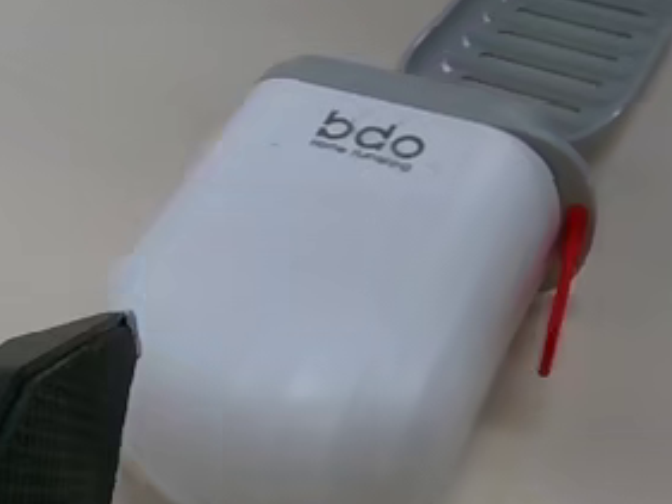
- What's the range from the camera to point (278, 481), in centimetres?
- Estimated at 13.1 cm.
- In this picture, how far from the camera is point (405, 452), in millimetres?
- The camera is 134 mm from point (405, 452).
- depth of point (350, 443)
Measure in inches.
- Approximately 5.2 in.
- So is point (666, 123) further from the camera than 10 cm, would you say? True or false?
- True
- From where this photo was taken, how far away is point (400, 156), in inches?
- Close to 6.4 in.
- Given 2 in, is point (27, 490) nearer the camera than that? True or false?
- False
